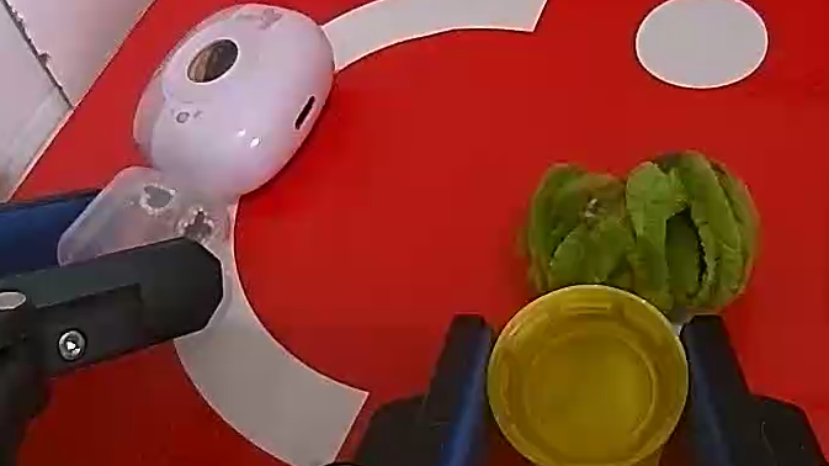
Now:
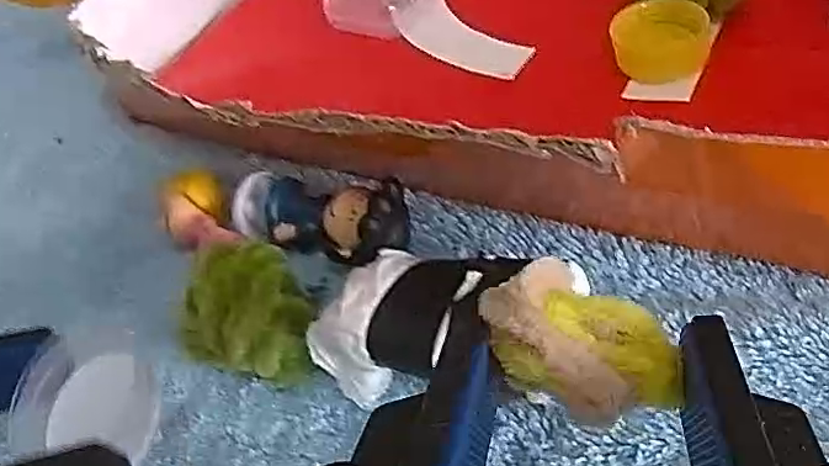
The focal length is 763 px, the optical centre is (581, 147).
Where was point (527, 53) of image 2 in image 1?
[356, 406]
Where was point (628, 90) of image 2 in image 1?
out of view
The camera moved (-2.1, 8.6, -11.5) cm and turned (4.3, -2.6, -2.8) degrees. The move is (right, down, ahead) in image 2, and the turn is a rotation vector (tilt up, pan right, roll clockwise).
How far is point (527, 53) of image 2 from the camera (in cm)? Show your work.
In image 1: (356, 406)
Lens distortion: too large to triangulate
Depth by eye ≈ 24.3 cm
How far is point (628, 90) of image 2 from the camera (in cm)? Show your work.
In image 1: out of view, so can't triangulate
Depth by eye ≈ 22.6 cm
